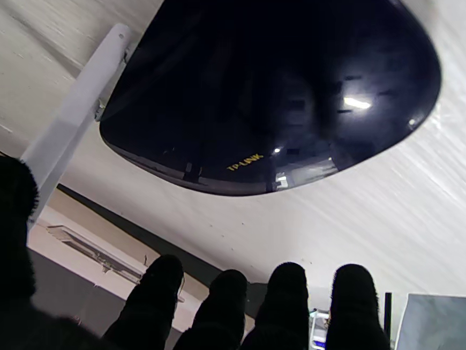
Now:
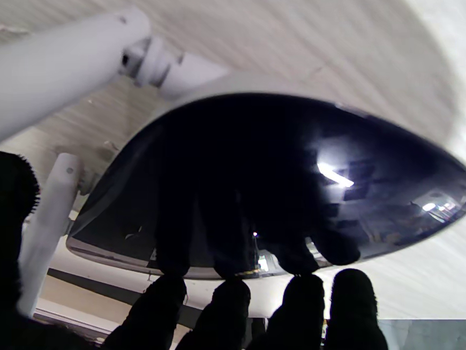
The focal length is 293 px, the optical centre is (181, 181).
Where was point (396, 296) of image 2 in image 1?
[396, 252]
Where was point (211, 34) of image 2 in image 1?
out of view
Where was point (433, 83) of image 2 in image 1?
out of view
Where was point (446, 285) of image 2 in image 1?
[446, 238]
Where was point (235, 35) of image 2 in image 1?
out of view
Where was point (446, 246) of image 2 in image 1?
[435, 175]
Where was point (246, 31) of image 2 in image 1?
out of view
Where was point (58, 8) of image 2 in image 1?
out of view
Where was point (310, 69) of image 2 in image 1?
out of view
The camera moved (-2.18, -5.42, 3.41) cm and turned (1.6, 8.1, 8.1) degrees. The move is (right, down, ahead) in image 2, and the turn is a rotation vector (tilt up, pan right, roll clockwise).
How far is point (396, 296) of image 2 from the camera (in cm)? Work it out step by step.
Same point in image 1: (396, 252)
Lens distortion: small
Without the rotation = (396, 252) rotated by (-1.6, -8.1, -8.1) degrees = (346, 228)
Shift in y = 228 - 296 = -68 px
Pixels from centre = 228 - 181 = 47 px
Depth = (focal length * move down - pixels from centre * move ahead) / shift = (293 * (-5.42) - 47 * 3.41) / (-68) = (-1588.06 - 160.27) / (-68) = -1748.33 / (-68) = 25.7 cm
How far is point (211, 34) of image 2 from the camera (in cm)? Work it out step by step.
Same point in image 1: out of view, so can't triangulate
Depth ≈ 7.7 cm
